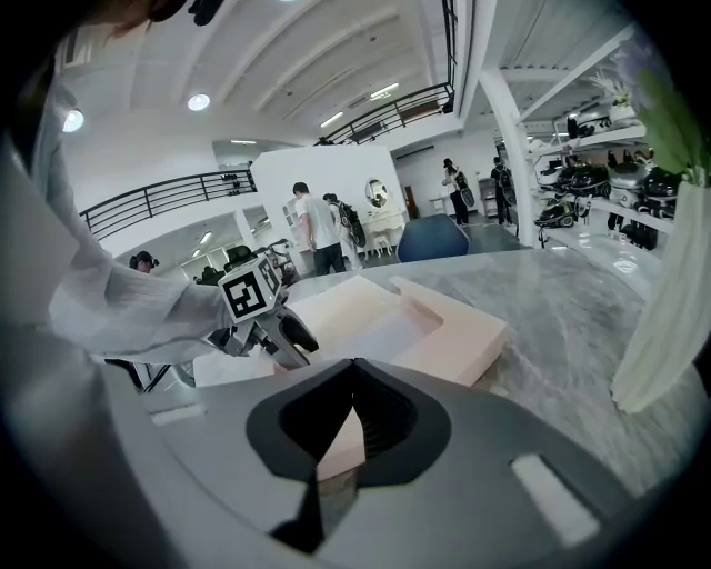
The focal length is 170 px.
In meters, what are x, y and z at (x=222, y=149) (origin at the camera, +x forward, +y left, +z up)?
(3.810, 4.387, 4.284)

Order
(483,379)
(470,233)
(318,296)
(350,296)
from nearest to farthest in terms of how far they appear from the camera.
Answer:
(483,379), (350,296), (318,296), (470,233)

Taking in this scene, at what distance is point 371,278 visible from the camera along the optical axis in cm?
58.3

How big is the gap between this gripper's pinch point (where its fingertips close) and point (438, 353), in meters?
0.11

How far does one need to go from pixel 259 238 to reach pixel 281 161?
343.1 centimetres

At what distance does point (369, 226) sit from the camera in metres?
3.17

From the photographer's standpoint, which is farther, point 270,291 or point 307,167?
point 307,167

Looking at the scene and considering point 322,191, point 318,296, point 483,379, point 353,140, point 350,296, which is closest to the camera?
point 483,379

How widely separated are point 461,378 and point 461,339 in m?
0.04

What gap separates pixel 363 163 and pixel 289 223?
8.208 ft

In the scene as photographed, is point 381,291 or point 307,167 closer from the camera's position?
point 381,291

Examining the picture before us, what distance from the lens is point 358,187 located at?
3.23 metres

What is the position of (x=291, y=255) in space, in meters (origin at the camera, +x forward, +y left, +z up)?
(4.363, 1.745, 0.663)

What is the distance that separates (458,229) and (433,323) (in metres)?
0.89

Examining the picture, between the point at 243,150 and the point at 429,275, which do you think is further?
the point at 243,150

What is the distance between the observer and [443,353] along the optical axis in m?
0.16

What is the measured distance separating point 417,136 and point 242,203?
4.99 metres

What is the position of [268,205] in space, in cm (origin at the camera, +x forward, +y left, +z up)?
(441.0, 259.4, 220.3)

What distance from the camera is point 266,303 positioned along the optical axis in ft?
0.68

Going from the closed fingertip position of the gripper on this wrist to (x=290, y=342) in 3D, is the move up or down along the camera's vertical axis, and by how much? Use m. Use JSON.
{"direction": "down", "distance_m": 0.048}

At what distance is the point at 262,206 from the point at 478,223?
241.24 inches

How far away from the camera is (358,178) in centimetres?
315.6

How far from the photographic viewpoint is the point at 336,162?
3.18 m

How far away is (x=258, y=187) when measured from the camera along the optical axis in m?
4.32

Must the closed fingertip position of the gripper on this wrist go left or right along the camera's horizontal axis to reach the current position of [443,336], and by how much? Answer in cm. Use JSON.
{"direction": "right", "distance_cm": 11.0}

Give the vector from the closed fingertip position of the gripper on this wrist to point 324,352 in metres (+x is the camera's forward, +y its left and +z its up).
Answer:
(0.193, 0.052, -0.085)

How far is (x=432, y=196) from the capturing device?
4.30 metres
